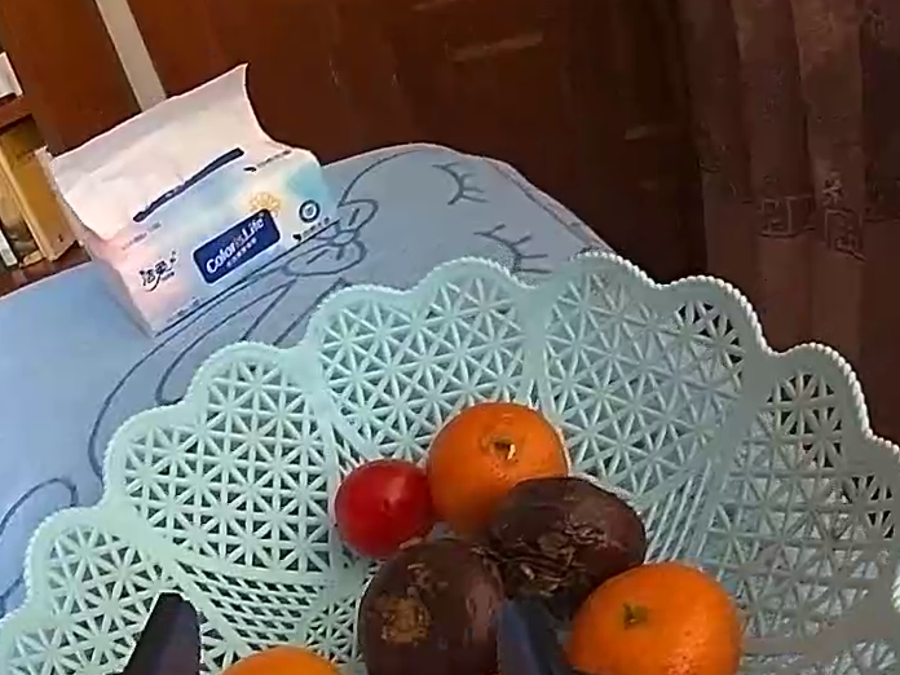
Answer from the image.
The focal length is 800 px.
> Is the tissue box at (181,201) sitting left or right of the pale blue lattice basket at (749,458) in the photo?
left
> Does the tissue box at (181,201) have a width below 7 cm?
nope
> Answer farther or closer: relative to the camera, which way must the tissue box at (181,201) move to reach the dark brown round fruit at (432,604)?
closer
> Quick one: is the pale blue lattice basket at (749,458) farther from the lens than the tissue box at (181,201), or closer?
closer
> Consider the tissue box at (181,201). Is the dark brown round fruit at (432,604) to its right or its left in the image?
right
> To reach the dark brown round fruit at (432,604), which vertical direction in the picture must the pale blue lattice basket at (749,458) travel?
down
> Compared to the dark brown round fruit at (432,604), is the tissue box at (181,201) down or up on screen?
up
